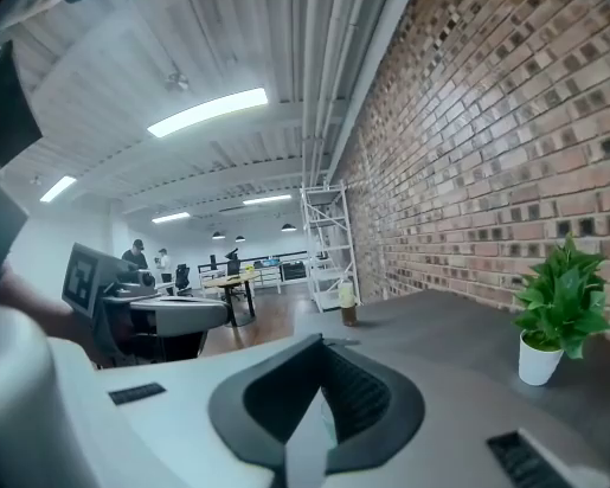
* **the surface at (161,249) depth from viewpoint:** 452.8 cm
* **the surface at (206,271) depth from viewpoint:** 472.7 cm
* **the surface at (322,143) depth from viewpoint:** 235.4 cm
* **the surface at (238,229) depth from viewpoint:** 470.8 cm
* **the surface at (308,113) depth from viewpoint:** 171.6 cm
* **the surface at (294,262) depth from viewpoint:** 495.6 cm
